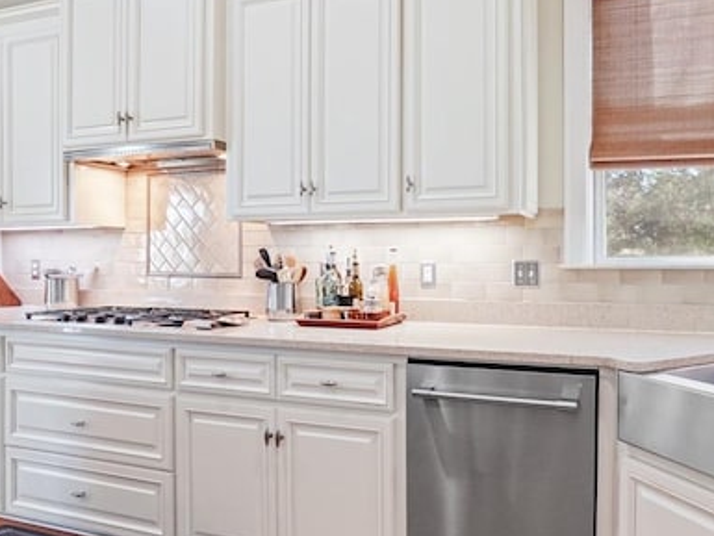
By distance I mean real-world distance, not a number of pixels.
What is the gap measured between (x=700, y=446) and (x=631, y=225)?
119 cm

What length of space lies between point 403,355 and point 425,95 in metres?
1.01

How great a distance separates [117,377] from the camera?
2635 mm

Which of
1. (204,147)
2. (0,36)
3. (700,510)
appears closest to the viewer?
(700,510)

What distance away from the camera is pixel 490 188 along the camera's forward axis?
2.27 m

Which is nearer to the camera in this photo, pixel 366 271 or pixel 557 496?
pixel 557 496

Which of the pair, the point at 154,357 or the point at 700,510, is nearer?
the point at 700,510

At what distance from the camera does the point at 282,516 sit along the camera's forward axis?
2.32 metres

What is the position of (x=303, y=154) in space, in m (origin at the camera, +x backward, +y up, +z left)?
(-2.62, 0.48, 0.21)

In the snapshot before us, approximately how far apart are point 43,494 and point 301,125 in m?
1.88

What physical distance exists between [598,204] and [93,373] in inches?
85.1

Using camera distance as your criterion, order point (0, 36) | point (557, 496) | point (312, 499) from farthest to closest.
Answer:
point (0, 36) > point (312, 499) > point (557, 496)

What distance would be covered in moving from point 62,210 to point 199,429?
1513 mm

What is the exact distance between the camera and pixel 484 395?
6.36 feet

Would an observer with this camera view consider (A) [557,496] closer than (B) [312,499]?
Yes

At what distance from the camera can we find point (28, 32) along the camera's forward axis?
336 centimetres

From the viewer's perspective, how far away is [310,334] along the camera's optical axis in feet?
7.70

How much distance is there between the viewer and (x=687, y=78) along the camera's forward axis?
220cm

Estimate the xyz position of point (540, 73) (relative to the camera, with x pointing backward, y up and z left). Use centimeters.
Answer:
(-247, 82, -77)

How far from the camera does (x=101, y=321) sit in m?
2.71

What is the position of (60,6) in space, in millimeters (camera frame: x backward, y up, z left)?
(-3127, 1259, 1398)

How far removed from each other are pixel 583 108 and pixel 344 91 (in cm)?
98

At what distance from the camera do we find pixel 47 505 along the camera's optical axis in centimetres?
288
